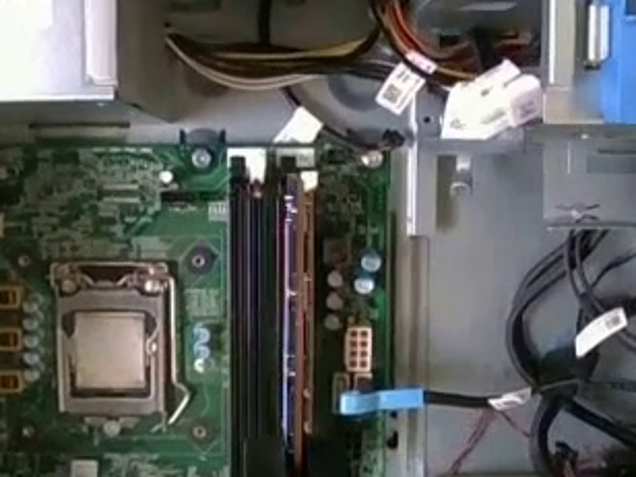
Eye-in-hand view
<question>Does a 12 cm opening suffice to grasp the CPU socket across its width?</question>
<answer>yep</answer>
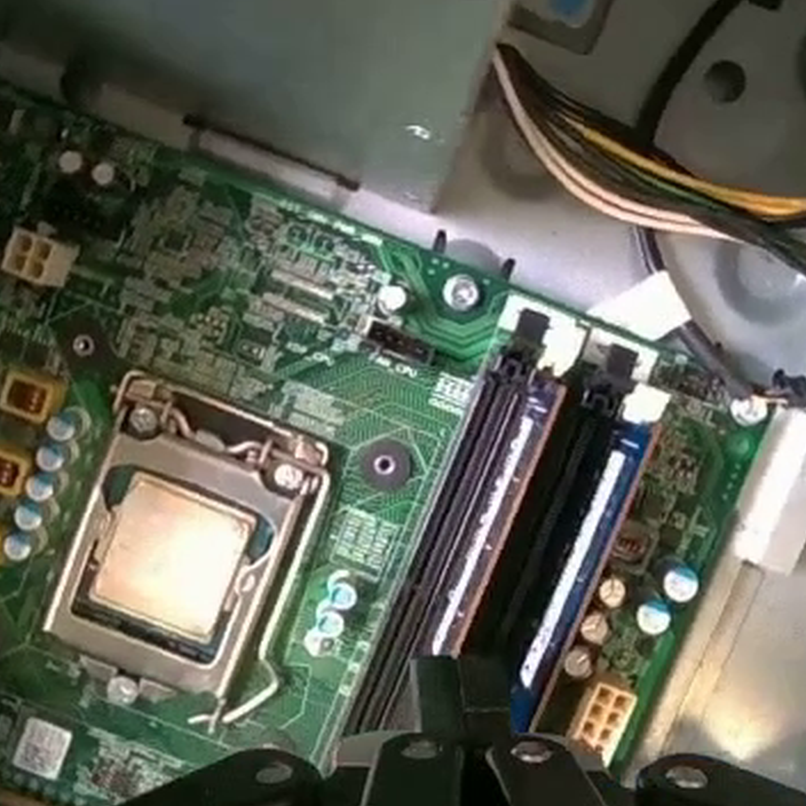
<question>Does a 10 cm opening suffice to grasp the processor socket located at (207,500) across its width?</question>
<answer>yep</answer>
